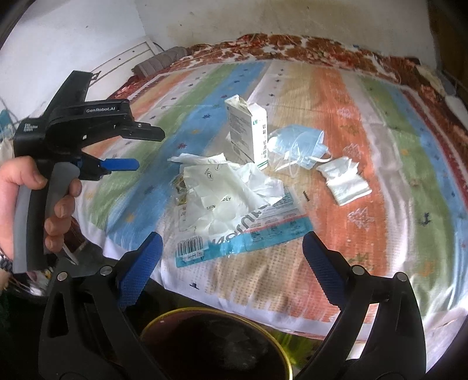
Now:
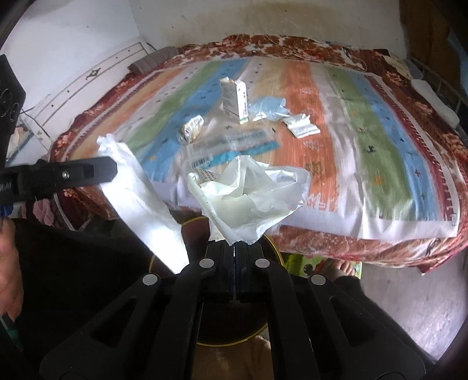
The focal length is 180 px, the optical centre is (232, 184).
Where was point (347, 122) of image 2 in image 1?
[400, 170]
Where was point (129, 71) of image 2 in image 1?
[132, 73]
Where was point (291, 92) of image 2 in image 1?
[326, 114]
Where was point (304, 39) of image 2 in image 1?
[329, 42]
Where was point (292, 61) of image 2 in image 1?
[319, 67]
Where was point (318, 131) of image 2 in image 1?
[368, 191]
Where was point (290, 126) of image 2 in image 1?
[330, 182]
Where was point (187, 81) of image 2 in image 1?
[191, 89]
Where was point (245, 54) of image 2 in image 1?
[262, 56]
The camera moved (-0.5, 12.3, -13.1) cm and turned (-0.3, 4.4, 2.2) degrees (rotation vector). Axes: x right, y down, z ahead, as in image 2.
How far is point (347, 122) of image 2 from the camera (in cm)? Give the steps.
Same point in image 1: (400, 170)
Lens distortion: too large to triangulate
Depth ≈ 38.2 cm
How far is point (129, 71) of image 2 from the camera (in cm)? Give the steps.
Same point in image 1: (132, 73)
Lens distortion: too large to triangulate
Depth ≈ 105.4 cm
